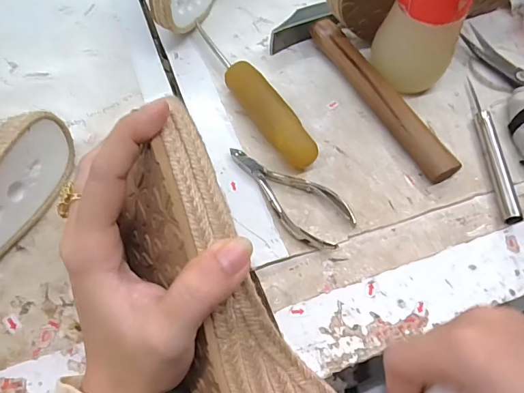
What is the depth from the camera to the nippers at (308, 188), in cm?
29.8
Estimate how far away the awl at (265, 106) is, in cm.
33.4
